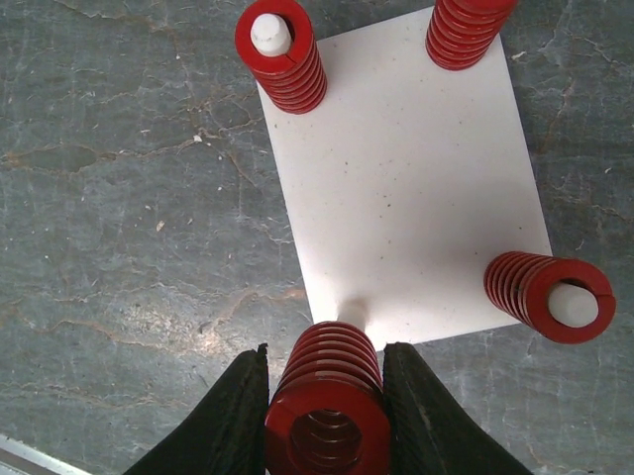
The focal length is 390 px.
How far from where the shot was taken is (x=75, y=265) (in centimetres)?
22.8

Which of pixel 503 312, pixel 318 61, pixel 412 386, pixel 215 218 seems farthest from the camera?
pixel 215 218

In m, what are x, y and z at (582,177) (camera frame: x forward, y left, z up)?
(0.192, -0.135, 0.029)

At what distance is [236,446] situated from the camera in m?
0.065

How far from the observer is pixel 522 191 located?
18.2cm

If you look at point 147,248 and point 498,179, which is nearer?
point 498,179

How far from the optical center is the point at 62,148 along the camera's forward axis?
226mm

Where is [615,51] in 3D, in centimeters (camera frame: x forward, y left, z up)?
(18.8, -14.8, 9.0)

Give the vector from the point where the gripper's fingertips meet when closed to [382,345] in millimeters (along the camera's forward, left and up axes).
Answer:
(98, -34, -22)

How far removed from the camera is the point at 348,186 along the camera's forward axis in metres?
0.194

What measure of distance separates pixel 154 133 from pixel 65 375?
156 millimetres

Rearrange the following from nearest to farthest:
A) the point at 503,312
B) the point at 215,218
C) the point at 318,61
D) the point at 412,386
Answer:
the point at 412,386 < the point at 318,61 < the point at 503,312 < the point at 215,218

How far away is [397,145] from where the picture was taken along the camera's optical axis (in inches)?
7.47

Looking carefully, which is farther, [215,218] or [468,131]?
[215,218]

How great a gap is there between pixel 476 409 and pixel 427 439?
0.559 ft

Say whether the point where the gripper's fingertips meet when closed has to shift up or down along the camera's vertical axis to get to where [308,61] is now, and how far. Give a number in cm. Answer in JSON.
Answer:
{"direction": "up", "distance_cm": 10.1}

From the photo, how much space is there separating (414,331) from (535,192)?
0.088m

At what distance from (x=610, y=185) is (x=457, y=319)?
0.335 feet

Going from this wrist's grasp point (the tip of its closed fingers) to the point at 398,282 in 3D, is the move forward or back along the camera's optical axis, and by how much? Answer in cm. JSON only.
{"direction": "forward", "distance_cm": 9.7}

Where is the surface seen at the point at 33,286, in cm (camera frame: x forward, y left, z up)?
(23.2, 17.1, -3.1)

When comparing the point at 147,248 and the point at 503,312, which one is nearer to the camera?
the point at 503,312

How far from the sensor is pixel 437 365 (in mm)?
204

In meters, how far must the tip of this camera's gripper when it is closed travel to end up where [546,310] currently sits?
0.089

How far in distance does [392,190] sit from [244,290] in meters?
0.097

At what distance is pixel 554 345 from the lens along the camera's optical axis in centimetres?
19.6

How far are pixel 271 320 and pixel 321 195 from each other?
0.246ft

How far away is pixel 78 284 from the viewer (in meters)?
0.228
